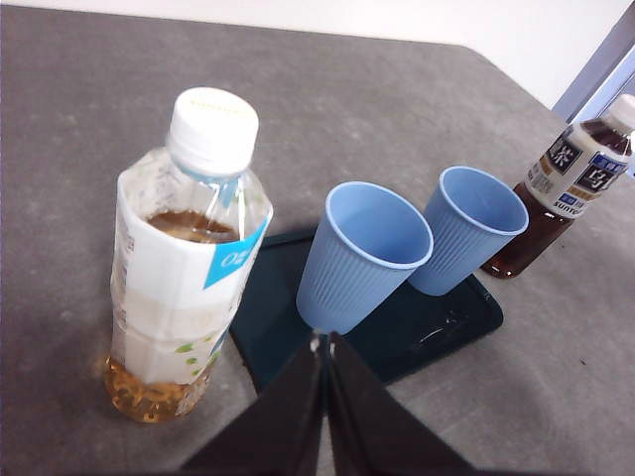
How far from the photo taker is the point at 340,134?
600 millimetres

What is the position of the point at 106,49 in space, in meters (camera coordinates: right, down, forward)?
(-0.262, -0.228, 0.545)

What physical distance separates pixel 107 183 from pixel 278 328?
0.203 metres

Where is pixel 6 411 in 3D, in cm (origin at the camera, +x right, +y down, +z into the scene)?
(-18.6, 10.1, 26.2)

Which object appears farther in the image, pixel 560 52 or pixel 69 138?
pixel 560 52

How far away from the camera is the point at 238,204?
178mm

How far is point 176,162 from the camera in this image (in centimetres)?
16.6

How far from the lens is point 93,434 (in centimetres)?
27.0

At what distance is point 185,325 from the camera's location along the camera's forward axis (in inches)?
8.16

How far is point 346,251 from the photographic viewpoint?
11.66 inches

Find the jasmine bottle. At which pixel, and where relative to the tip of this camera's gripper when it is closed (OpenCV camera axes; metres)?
(183,257), offset (-0.056, -0.022, 0.051)

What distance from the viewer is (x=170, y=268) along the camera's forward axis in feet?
0.586

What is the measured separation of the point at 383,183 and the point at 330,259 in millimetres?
267

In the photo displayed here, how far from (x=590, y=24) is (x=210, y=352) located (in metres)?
1.449

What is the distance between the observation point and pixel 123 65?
1.745 feet

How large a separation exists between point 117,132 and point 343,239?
11.47 inches

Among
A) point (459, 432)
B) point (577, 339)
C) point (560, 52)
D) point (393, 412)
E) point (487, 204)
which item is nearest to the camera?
point (393, 412)

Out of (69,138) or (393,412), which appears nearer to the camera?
(393,412)
